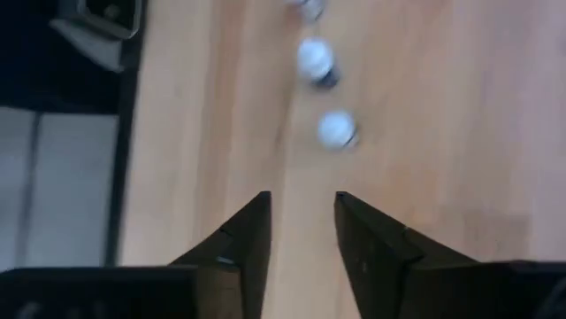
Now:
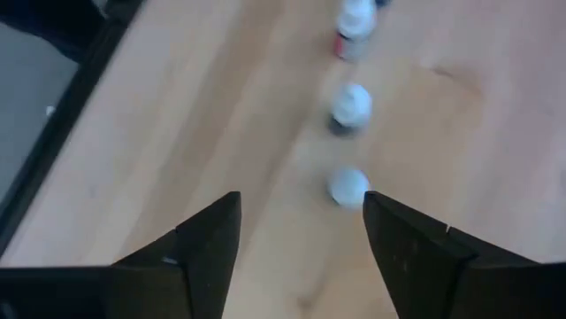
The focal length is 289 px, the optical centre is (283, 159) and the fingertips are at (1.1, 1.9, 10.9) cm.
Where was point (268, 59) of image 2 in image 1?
[247, 49]
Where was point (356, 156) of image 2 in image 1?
[345, 101]
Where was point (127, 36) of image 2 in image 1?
[141, 78]
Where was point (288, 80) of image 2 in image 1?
[268, 59]
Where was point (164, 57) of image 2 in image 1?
[171, 82]
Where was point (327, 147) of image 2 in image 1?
[318, 103]
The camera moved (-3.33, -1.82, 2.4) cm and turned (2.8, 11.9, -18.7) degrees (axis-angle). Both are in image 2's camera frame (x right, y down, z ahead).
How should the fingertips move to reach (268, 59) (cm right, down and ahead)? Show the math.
In image 1: (247, 49)
Lens distortion: small
Without the rotation = (247, 49) rotated by (-2.8, -11.9, 18.7) degrees = (222, 46)
Disparity in x = 222 − 268 = -46 px
Pixels from centre = 222 − 283 = -61 px
Depth = (focal length × move right − pixels from centre × move ahead) / disparity = (289 × (-3.33) − (-61) × 2.4) / (-46) = (-962.37 − (-146.4)) / (-46) = -815.97 / (-46) = 17.7 cm
Right of the camera = (x − centre x) × depth / focal length = (268 − 283) × 17.7 / 289 = -0.9 cm
Down from the camera = (y − centre y) × depth / focal length = (59 − 159) × 17.7 / 289 = -6.1 cm
From the fingertips = (right, down, depth) − fingertips = (-0.9, -6.1, 17.7) − (1.1, 1.9, 10.9) = (-2.0, -8.0, 6.8) cm
Between the fingers? no
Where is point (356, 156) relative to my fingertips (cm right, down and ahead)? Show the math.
In image 1: (345, 101)
Lens distortion: small
Without the rotation = (345, 101) rotated by (-2.8, -11.9, 18.7) degrees = (297, 129)
Disparity in x = 297 − 356 = -59 px
Pixels from centre = 297 − 283 = 14 px
Depth = (focal length × move right − pixels from centre × move ahead) / disparity = (289 × (-3.33) − 14 × 2.4) / (-59) = (-962.37 − 33.6) / (-59) = -995.97 / (-59) = 16.9 cm
Right of the camera = (x − centre x) × depth / focal length = (356 − 283) × 16.9 / 289 = 4.3 cm
Down from the camera = (y − centre y) × depth / focal length = (156 − 159) × 16.9 / 289 = -0.2 cm
From the fingertips = (right, down, depth) − fingertips = (4.3, -0.2, 16.9) − (1.1, 1.9, 10.9) = (3.2, -2.1, 6.0) cm
Between the fingers? no
